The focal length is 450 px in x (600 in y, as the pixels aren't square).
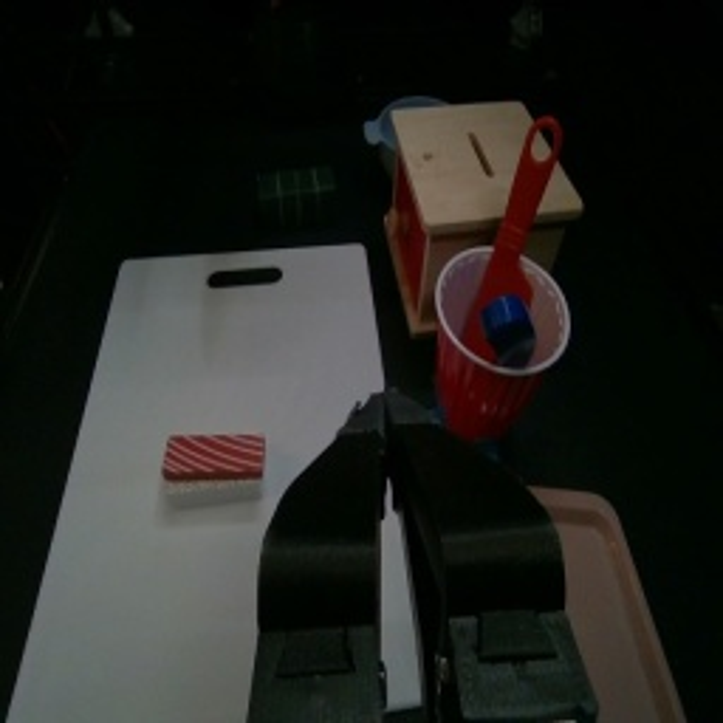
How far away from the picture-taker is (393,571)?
1.138 ft

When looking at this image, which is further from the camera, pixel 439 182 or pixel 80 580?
pixel 439 182

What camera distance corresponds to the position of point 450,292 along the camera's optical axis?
0.371m

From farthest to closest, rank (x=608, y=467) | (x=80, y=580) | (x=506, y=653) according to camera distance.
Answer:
1. (x=608, y=467)
2. (x=80, y=580)
3. (x=506, y=653)

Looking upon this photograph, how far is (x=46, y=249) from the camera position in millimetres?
526

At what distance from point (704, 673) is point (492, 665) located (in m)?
0.365

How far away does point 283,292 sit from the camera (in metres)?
0.505

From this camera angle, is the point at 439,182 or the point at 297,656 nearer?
the point at 297,656

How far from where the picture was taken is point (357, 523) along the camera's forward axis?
78mm

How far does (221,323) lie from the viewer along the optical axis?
0.475 meters

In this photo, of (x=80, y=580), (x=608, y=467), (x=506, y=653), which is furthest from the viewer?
(x=608, y=467)

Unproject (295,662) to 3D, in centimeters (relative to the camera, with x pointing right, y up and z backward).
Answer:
(-1.1, -3.5, -6.9)

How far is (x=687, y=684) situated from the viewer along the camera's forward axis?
1.033 ft

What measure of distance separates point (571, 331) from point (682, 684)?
268 mm

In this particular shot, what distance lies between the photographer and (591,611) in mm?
337

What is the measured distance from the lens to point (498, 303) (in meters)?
0.248

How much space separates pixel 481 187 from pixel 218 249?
1.024 feet

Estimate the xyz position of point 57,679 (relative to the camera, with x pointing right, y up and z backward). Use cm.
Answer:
(-20.7, -16.2, -29.7)

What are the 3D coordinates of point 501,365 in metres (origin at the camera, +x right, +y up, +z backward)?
(0.097, -0.004, -0.314)

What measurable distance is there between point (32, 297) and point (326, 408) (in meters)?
0.345

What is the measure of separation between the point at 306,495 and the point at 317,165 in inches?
24.15

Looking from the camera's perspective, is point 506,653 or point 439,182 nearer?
point 506,653

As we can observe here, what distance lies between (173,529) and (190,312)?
0.193 m
